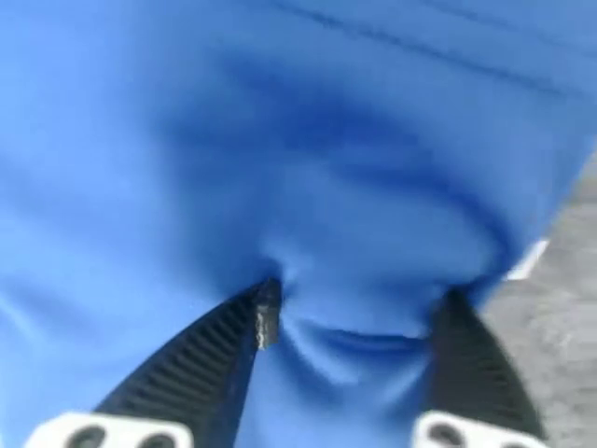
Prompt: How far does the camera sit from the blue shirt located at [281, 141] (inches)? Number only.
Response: 4.2

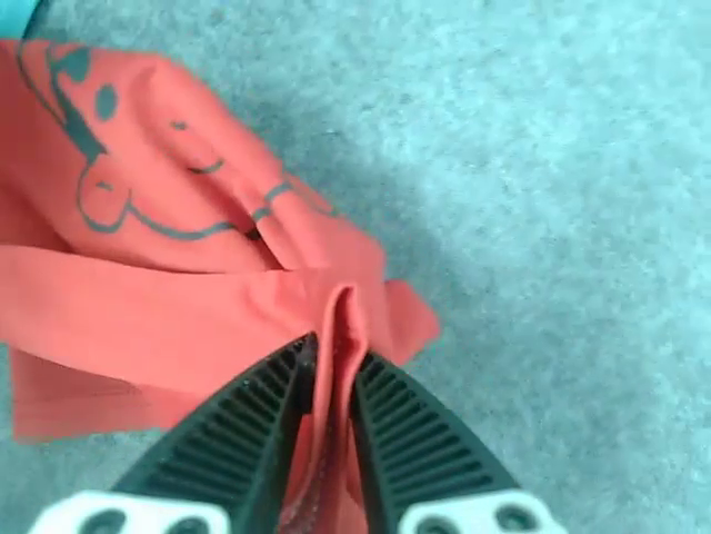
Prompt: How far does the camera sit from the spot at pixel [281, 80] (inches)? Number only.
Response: 8.6

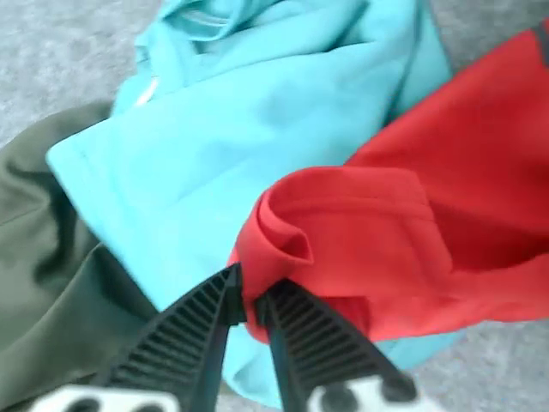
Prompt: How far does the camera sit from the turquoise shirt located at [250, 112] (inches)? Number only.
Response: 6.3

